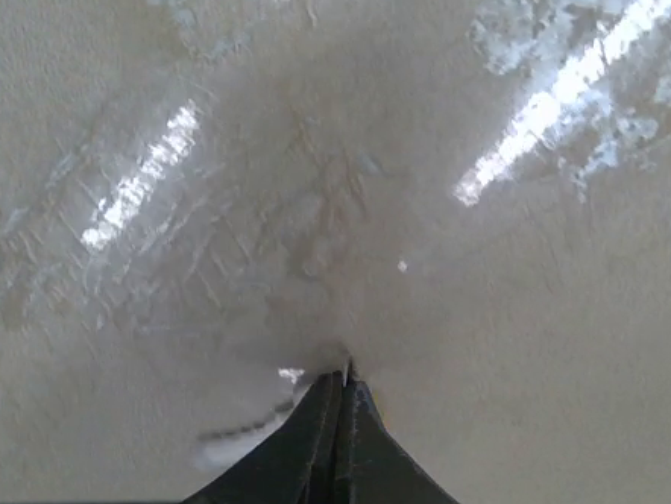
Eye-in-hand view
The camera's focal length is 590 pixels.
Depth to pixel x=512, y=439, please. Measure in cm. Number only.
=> 16
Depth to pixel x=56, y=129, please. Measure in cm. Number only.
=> 13
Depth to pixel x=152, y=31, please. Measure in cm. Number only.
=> 13
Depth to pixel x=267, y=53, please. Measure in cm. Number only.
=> 13
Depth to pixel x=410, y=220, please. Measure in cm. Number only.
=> 14
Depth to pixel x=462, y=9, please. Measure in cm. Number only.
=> 13
